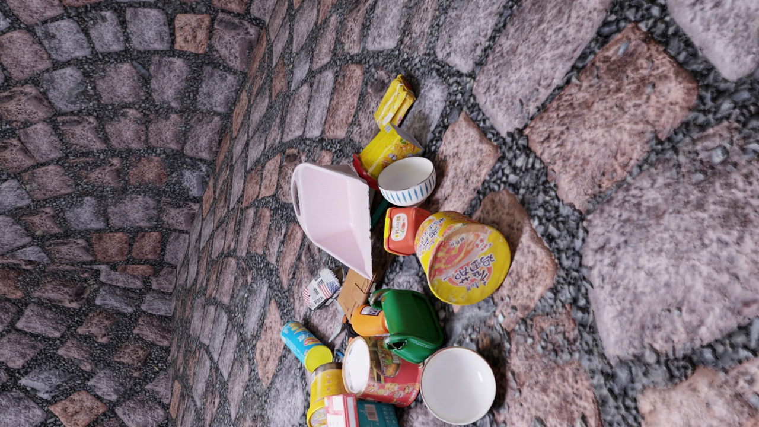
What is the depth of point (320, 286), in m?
1.329
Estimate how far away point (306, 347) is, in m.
1.362
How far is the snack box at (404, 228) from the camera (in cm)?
106.4
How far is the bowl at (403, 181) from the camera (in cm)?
108.5
